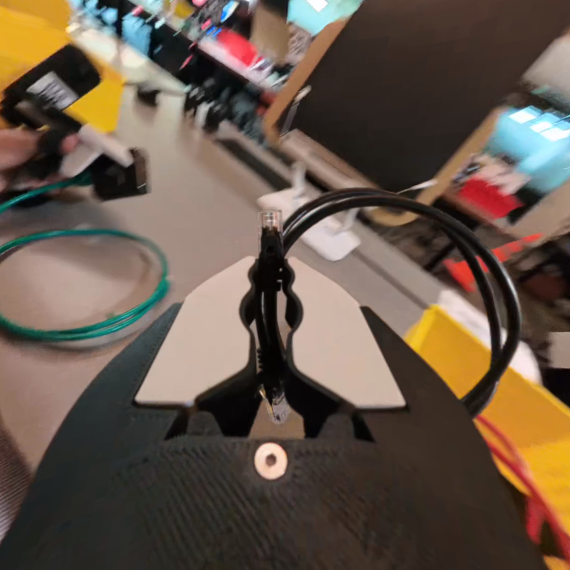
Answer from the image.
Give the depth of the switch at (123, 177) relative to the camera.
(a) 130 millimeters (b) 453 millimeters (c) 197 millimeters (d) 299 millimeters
d
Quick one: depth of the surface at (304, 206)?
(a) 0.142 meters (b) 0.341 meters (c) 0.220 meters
a
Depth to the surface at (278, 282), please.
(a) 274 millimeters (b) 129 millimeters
b
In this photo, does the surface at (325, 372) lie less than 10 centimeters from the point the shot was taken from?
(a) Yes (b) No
a
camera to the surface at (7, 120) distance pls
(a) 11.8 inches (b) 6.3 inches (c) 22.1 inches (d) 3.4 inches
a
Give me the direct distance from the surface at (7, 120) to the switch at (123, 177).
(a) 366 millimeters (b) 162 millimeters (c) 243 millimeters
b
